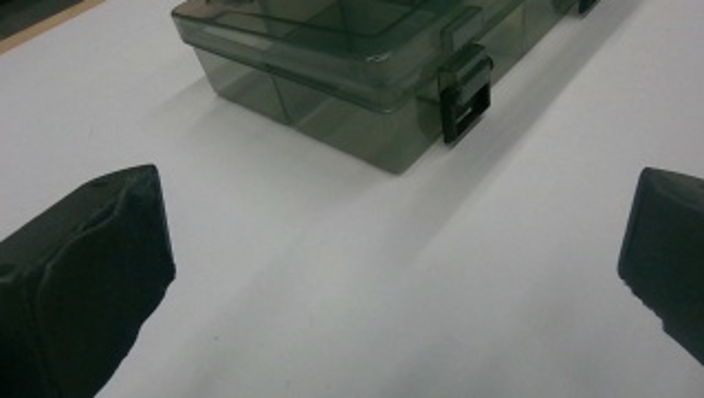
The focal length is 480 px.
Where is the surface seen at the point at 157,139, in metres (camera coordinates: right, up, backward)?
(-0.097, 0.029, -0.238)

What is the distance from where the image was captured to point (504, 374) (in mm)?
125

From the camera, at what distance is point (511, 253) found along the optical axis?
5.97 inches

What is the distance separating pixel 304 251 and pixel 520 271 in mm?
72

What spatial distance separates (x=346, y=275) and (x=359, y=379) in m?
0.036

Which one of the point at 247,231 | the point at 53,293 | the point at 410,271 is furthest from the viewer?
the point at 247,231

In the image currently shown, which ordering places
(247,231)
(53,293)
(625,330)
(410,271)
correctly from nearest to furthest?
(53,293) → (625,330) → (410,271) → (247,231)

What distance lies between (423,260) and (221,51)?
0.130m

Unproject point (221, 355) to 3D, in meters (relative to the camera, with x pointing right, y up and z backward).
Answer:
(-0.040, -0.048, -0.145)

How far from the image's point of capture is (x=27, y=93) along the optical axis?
0.304 meters

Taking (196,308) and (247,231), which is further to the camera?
(247,231)

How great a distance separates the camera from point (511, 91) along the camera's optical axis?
0.213 m

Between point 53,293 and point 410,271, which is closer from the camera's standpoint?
point 53,293

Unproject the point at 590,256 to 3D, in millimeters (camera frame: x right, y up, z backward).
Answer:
(74, -18, -146)

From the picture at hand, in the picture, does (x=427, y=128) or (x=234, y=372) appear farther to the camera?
(x=427, y=128)

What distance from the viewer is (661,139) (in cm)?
17.5

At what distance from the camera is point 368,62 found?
152 millimetres

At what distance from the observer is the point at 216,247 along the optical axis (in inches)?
7.02

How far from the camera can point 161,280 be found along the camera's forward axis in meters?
0.089

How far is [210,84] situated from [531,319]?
21.1 cm

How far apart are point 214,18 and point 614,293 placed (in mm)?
187

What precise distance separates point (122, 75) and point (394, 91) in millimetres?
212

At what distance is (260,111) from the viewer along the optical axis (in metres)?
0.231
